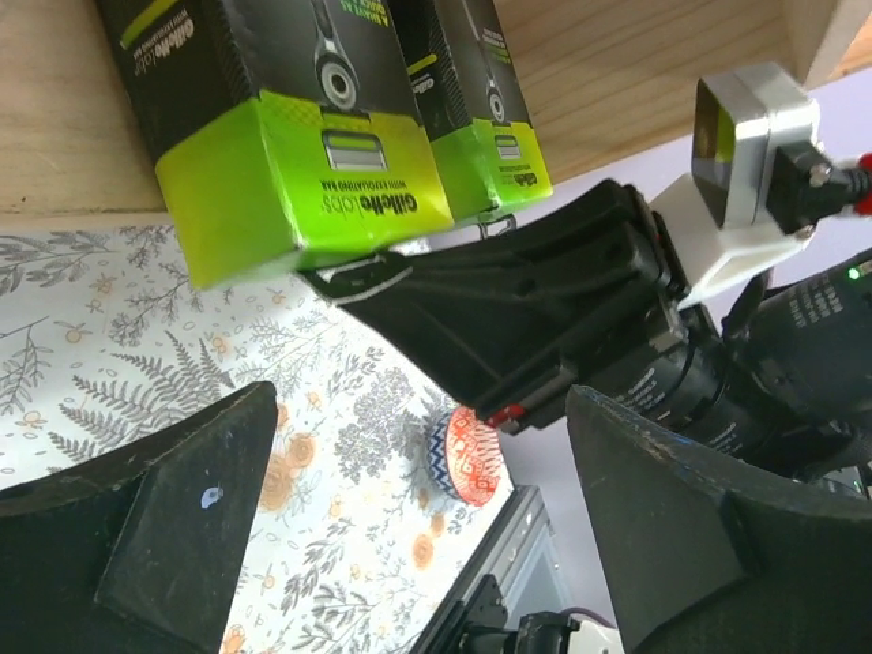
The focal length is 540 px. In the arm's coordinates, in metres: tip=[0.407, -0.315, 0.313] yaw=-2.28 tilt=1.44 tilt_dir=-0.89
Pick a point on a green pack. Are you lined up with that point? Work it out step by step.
Green pack: at (277, 112)
Spot straight below the gripper: (7, 494)
Error right in the image ≈ -0.050 m (measured in the arm's xy plane; from this camera angle, the point appears right of the landing spot)
Error up in the image ≈ 0.076 m
Image right, in the arm's axes = (cos(yaw), sin(yaw)) = (cos(-2.28), sin(-2.28)) = (-0.651, -0.759)
Image up, in the arm's axes = (-sin(yaw), cos(yaw)) = (0.759, -0.651)
Move = error right × image right + error up × image up = -0.050 × (-0.651, -0.759) + 0.076 × (0.759, -0.651) = (0.090, -0.012) m
New position = tip + move = (0.407, -0.315) + (0.090, -0.012) = (0.497, -0.327) m
Length of the move = √(0.090² + (-0.012)²) = 0.091 m
Lined up (within 0.02 m)? 0.091 ≥ 0.02, so no
